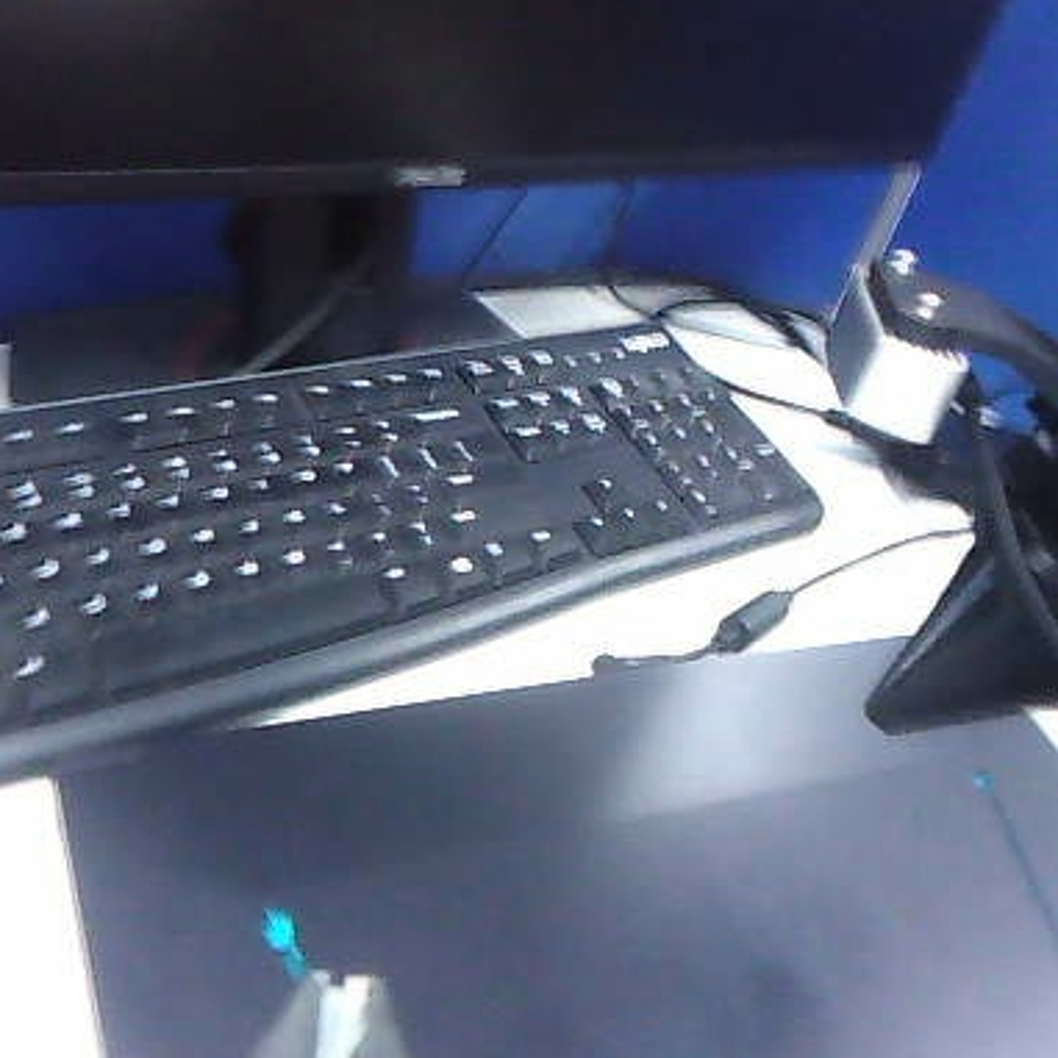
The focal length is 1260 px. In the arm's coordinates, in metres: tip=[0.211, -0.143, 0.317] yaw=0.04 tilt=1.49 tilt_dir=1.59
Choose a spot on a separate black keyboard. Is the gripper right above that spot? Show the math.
Separate black keyboard: pixel (248, 529)
Where the gripper would land: below the image
Offset right in the image ≈ -0.040 m
Offset up in the image ≈ 0.319 m
Image right, in the arm's axes = (cos(yaw), sin(yaw)) = (cos(0.04), sin(0.04)) = (0.999, 0.040)
Image up, in the arm's axes = (-sin(yaw), cos(yaw)) = (-0.040, 0.999)
Move = offset right × image right + offset up × image up = -0.040 × (0.999, 0.040) + 0.319 × (-0.040, 0.999) = (-0.053, 0.317) m
New position = tip + move = (0.211, -0.143) + (-0.053, 0.317) = (0.158, 0.174) m
Length of the move = √((-0.053)² + 0.317²) = 0.321 m
Lined up (within 0.02 m)? 0.321 ≥ 0.02, so no
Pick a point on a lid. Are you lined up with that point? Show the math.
Lid: pixel (662, 931)
Where the gripper would land: below the image
Offset right in the image ≈ 0.105 m
Offset up in the image ≈ 0.182 m
Image right, in the arm's axes = (cos(yaw), sin(yaw)) = (cos(0.04), sin(0.04)) = (0.999, 0.040)
Image up, in the arm's axes = (-sin(yaw), cos(yaw)) = (-0.040, 0.999)
Move = offset right × image right + offset up × image up = 0.105 × (0.999, 0.040) + 0.182 × (-0.040, 0.999) = (0.098, 0.186) m
New position = tip + move = (0.211, -0.143) + (0.098, 0.186) = (0.309, 0.043) m
Length of the move = √(0.098² + 0.186²) = 0.210 m
Lined up (within 0.02 m)? 0.210 ≥ 0.02, so no
